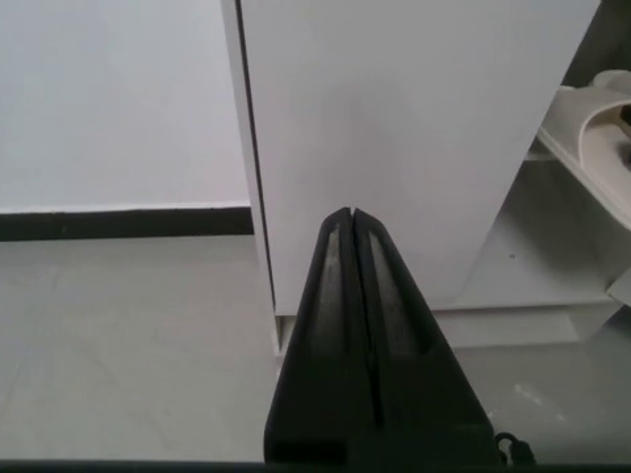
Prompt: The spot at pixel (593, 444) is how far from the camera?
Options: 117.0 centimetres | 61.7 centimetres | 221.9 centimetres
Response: 61.7 centimetres

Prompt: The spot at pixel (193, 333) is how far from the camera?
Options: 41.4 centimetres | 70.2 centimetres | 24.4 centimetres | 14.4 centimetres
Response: 70.2 centimetres

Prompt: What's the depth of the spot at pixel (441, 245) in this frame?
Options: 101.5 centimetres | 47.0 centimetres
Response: 47.0 centimetres

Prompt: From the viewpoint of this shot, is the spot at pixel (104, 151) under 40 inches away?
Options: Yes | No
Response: Yes

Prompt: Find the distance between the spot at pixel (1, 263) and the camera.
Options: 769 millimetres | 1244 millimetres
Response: 769 millimetres

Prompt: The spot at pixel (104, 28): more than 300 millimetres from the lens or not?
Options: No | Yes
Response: Yes

